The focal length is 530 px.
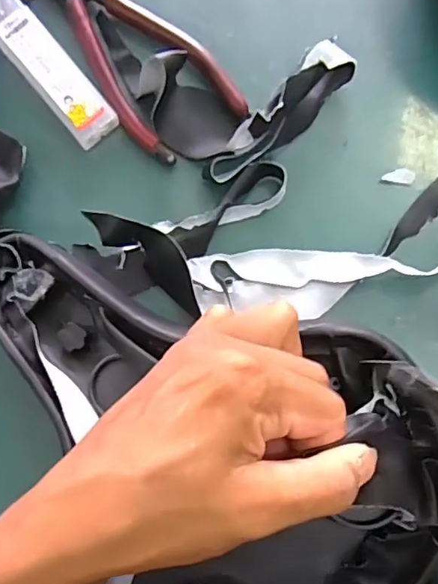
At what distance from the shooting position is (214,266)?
28.9 centimetres

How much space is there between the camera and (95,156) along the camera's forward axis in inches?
12.26

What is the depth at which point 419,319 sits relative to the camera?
11.10 inches

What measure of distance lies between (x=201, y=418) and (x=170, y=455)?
0.56 inches

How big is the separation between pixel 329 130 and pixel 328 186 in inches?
1.28

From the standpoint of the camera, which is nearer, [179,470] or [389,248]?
[179,470]

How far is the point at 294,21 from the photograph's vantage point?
1.057 ft

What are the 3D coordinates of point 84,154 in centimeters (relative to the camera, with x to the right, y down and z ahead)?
(-7.7, -7.7, 31.1)

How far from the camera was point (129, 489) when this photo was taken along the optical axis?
5.65 inches

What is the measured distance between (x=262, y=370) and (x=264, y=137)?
16.4cm

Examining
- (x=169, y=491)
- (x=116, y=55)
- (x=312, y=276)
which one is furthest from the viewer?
(x=116, y=55)

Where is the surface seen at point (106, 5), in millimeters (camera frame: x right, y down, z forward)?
(-63, -157, 317)

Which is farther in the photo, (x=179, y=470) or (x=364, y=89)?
(x=364, y=89)

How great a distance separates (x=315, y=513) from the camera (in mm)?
159

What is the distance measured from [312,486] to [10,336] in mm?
159

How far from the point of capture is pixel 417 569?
218 millimetres

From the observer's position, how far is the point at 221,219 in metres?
0.294

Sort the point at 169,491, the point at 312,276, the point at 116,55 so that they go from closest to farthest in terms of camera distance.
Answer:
the point at 169,491 < the point at 312,276 < the point at 116,55

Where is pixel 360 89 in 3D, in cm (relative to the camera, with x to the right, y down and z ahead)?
(7.8, -10.9, 31.1)

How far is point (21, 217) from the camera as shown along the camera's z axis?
30.2 cm

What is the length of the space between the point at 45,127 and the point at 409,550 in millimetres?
292

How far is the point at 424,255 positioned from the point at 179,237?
132 mm

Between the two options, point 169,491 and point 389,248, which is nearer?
point 169,491
